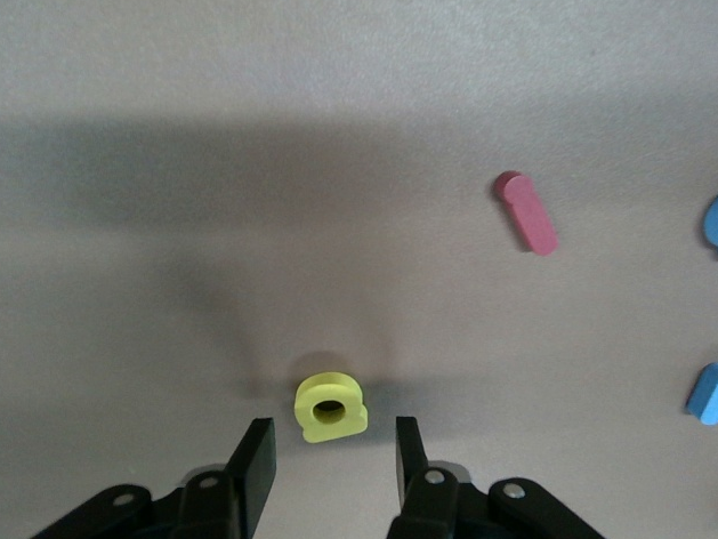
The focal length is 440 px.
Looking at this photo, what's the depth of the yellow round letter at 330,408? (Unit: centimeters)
16.6 centimetres.
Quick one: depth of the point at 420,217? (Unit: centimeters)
14.1 centimetres.
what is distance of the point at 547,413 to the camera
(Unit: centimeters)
17.4 centimetres.
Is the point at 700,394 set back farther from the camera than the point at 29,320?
Yes.
